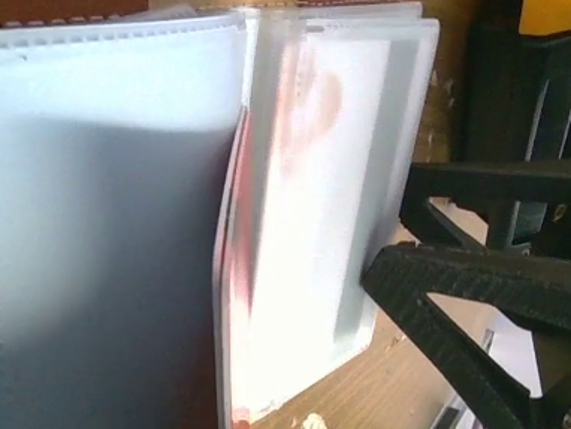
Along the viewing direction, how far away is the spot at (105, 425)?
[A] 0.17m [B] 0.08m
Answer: B
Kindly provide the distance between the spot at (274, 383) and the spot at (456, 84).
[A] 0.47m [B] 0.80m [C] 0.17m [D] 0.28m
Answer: C
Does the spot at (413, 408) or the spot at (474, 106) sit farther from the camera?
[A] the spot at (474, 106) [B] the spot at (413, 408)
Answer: B
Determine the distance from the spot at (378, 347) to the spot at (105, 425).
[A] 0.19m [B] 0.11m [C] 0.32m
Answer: A
